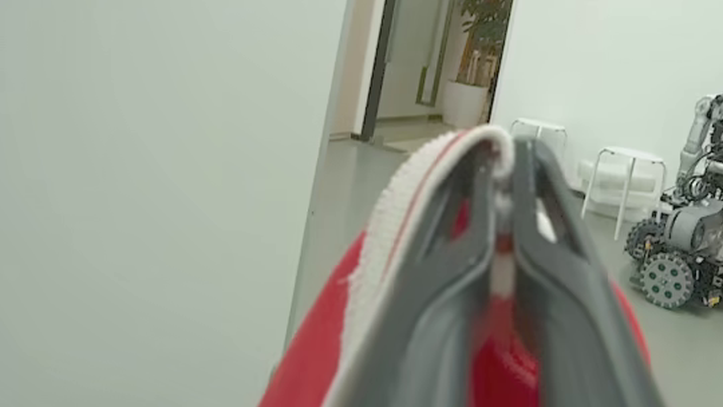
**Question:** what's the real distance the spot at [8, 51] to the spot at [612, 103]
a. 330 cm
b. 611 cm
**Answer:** a.

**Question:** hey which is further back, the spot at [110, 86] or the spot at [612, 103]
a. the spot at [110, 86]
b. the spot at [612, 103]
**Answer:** b.

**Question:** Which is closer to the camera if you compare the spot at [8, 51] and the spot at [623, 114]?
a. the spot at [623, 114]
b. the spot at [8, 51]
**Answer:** b.

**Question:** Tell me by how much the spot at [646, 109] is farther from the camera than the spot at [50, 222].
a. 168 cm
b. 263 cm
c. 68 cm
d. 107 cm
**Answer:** b.

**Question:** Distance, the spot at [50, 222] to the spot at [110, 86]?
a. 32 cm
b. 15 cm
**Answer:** b.

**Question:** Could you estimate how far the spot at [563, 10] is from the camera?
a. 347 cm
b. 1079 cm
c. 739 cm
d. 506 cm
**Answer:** a.

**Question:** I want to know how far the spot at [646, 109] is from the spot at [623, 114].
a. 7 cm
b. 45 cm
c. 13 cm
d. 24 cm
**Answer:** c.

